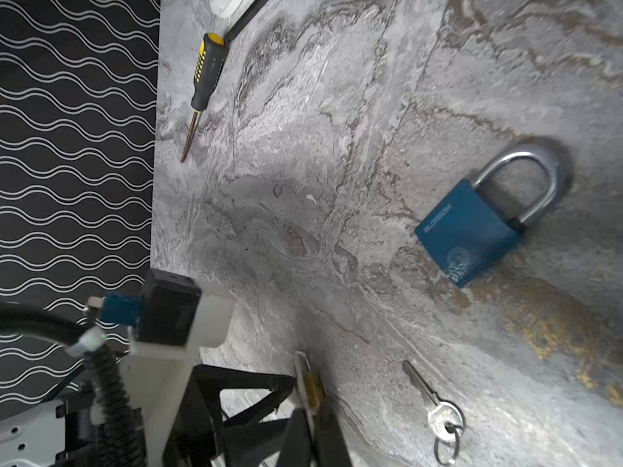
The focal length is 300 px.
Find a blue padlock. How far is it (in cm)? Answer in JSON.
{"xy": [467, 235], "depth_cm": 13.9}
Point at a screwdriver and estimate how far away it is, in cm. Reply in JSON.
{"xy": [215, 44], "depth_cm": 34.8}
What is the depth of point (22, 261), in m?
0.561
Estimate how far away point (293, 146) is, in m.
0.266
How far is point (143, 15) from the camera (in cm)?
64.5
